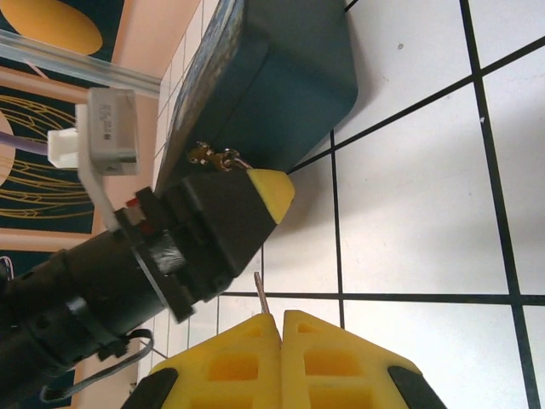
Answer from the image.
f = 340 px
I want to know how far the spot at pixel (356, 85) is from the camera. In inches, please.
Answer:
8.1 in.
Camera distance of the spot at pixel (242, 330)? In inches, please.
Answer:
About 3.1 in.
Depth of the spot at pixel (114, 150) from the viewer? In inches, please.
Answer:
Estimated at 6.9 in.
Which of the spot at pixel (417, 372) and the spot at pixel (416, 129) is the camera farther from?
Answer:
It's the spot at pixel (416, 129).
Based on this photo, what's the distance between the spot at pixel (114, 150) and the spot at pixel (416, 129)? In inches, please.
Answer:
Approximately 6.3 in.
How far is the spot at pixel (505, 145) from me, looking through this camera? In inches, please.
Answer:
It's roughly 5.5 in from the lens.
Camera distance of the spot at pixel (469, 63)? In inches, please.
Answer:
The spot at pixel (469, 63) sits about 6.2 in away.
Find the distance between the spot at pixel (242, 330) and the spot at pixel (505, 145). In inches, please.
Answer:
Around 5.3 in, point to point.
